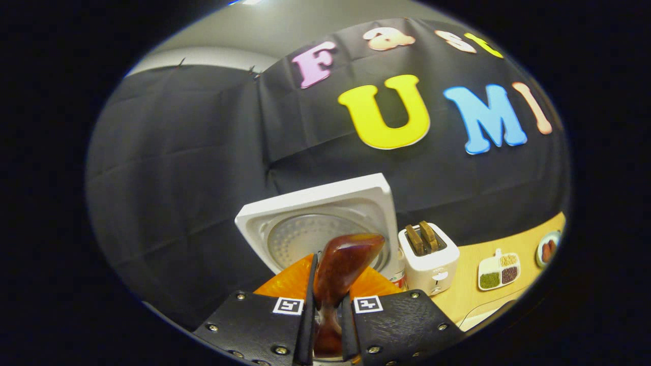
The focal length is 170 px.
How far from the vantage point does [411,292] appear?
2.48 inches

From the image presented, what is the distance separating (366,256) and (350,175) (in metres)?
0.572

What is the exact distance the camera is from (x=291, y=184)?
30.35 inches

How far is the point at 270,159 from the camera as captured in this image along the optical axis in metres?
0.818

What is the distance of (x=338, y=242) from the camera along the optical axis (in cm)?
7.1

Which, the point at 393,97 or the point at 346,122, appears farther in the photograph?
the point at 346,122

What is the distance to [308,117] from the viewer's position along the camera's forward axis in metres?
0.667

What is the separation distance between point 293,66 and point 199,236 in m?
1.093

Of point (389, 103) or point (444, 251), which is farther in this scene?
point (389, 103)

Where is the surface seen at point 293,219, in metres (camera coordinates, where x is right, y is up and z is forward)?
(-0.043, -0.048, 0.200)

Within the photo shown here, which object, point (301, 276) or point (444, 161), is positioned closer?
point (301, 276)

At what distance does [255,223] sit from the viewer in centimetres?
21.0

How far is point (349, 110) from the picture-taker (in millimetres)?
569

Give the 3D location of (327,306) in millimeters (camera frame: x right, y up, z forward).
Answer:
(0, -87, 78)

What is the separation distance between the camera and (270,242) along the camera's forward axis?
220 millimetres

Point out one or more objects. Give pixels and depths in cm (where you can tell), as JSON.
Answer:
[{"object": "yellow table", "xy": [468, 300]}, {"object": "small plate", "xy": [546, 250]}, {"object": "white toaster", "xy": [426, 256], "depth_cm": 27.6}, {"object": "dark brown wooden spoon", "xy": [347, 258], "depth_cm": 6.8}, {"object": "white rice cooker", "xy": [316, 219], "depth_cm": 19.5}]

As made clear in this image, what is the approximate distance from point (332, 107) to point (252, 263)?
3.073ft

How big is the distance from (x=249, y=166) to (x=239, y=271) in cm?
63.4
